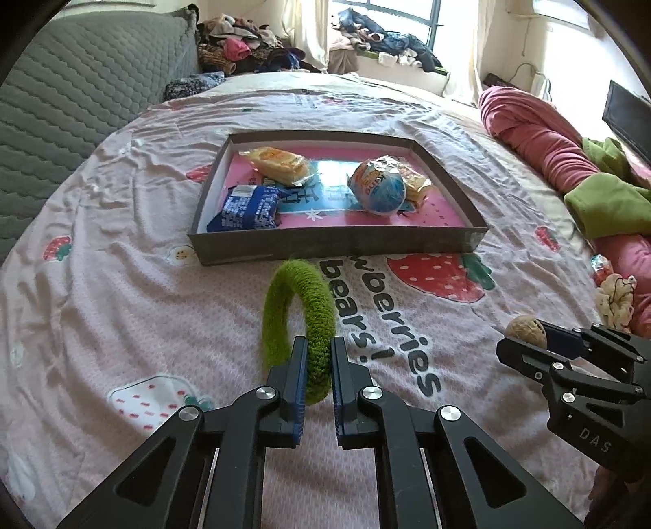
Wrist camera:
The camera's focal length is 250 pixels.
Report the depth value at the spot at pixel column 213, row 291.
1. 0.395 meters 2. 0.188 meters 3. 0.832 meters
2
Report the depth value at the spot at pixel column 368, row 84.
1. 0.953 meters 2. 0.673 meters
1
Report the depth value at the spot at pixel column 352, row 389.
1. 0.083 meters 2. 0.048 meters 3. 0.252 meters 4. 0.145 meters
1
